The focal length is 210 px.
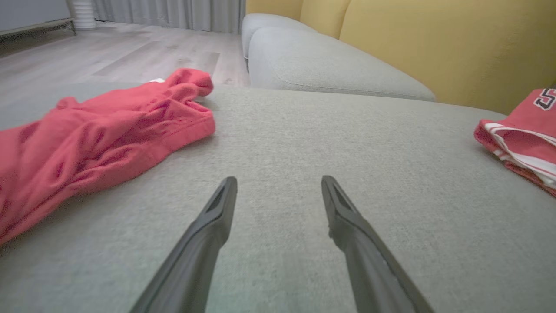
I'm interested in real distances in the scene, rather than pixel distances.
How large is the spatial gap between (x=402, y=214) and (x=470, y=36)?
0.792 metres

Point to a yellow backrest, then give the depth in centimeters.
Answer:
[434, 44], 73.7 centimeters

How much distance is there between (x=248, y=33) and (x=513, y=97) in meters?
1.578

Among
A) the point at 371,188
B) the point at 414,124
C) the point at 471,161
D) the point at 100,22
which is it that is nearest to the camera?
the point at 371,188

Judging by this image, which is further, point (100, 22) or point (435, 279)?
point (100, 22)

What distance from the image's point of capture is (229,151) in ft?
0.669

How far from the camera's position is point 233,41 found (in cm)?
266.1

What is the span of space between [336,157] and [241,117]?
0.125m

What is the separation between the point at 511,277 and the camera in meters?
0.145

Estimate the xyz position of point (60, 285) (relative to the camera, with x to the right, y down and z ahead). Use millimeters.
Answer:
(-117, 64, 107)

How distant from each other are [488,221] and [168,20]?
12.549 feet

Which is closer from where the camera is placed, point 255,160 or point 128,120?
point 128,120

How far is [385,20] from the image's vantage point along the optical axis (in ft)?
3.289

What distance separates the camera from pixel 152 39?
2.187m

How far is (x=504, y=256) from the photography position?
15.7 centimetres

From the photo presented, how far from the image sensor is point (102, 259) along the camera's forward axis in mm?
120

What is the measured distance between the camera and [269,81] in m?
0.635

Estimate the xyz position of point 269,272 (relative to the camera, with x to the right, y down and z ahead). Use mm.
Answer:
(-5, 64, 128)
